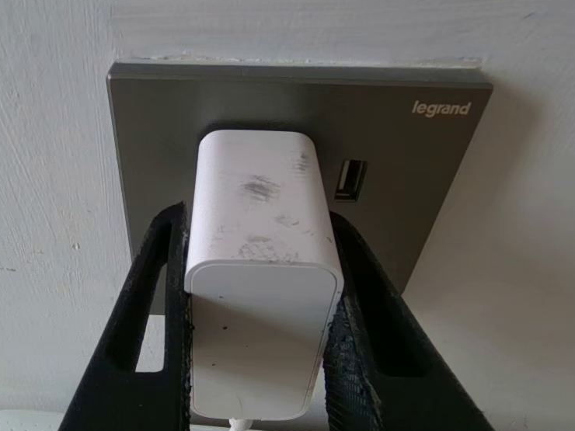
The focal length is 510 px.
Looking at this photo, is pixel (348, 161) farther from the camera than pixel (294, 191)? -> yes
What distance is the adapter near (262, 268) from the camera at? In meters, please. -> 0.093
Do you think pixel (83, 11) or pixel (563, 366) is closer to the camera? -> pixel (83, 11)
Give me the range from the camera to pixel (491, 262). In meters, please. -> 0.171
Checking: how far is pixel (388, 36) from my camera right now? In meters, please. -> 0.118
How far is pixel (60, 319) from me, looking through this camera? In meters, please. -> 0.178
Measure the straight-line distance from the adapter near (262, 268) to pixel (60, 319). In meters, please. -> 0.121
